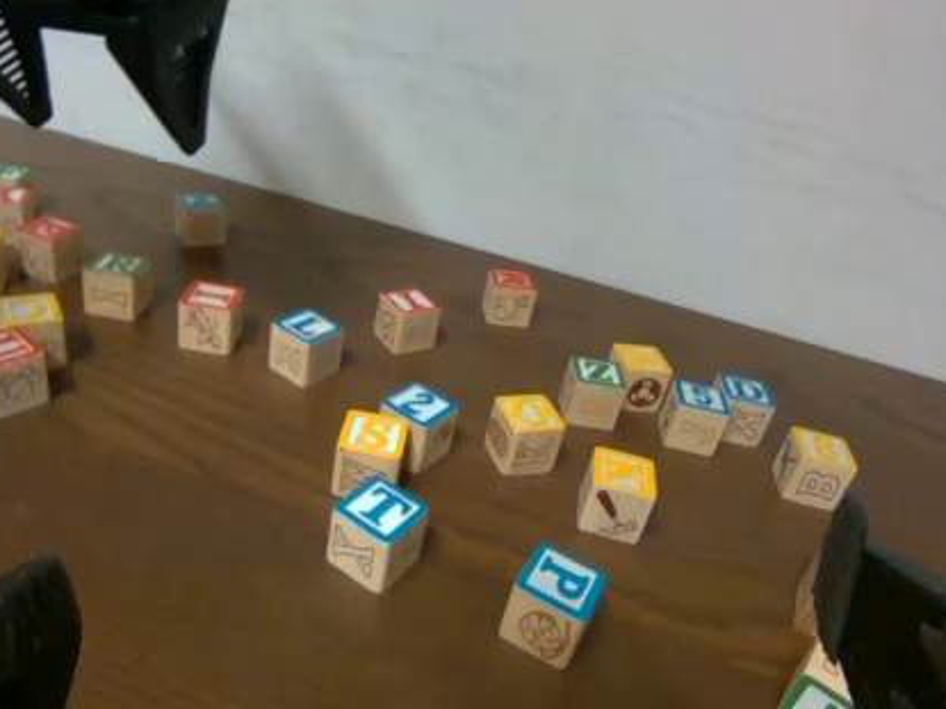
Putting the pale block at (817,468) and the cube at (416,402) in a lunchbox without changing their sideways order in the image, on which side does the pale block at (817,468) end up: left or right?
Right.
Scanning the image like a line of English text, which would you come to first, the cube at (416,402) or the pale block at (817,468)?
The cube.
